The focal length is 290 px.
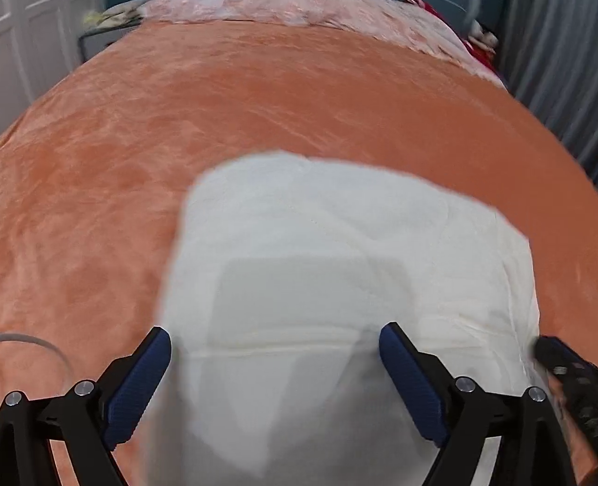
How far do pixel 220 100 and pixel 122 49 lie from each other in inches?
22.59

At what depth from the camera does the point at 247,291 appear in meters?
0.160

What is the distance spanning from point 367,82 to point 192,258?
558mm

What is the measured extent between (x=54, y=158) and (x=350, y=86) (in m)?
0.537

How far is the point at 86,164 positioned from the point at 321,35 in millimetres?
894

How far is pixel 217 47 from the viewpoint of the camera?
60.1cm

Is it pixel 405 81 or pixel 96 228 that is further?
pixel 405 81

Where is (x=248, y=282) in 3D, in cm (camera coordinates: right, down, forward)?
(-2.9, 2.3, 16.4)

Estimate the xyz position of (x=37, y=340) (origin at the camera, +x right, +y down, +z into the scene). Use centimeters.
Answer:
(-20.8, 7.9, 14.9)

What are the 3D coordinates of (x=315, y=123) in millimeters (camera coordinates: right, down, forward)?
(27, -174, 393)

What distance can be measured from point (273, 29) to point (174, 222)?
92.3 centimetres

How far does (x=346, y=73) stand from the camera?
56.2 centimetres

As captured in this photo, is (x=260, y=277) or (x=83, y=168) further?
(x=83, y=168)

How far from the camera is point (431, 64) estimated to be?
856 millimetres

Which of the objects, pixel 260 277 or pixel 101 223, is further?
pixel 101 223

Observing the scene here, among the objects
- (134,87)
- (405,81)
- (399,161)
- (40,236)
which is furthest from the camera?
(405,81)

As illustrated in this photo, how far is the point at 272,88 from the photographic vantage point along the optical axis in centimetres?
45.2

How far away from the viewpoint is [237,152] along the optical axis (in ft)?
1.049

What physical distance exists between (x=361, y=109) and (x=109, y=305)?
0.460 metres

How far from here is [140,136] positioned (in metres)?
0.317

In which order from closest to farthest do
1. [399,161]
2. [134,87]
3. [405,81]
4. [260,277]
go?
[260,277], [399,161], [134,87], [405,81]

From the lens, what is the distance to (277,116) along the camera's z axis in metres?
0.393

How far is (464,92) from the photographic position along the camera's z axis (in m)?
0.711
